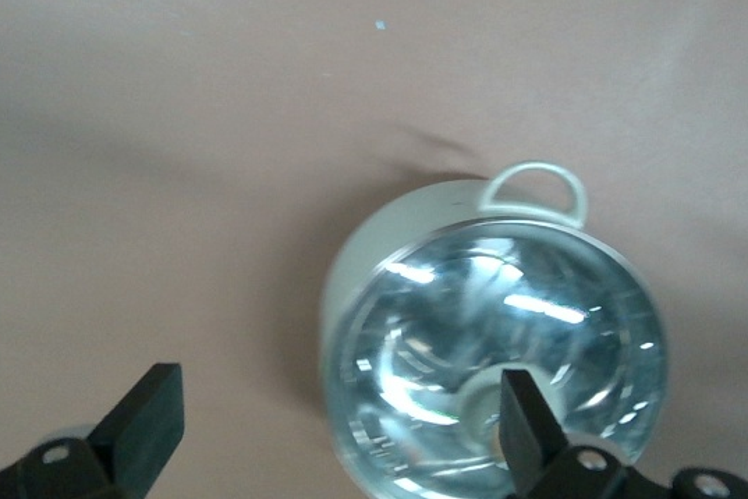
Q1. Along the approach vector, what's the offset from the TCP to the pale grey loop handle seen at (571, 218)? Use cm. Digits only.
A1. 20.2

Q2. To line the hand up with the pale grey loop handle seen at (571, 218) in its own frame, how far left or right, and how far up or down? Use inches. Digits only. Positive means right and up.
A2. [5.6, 1.1]

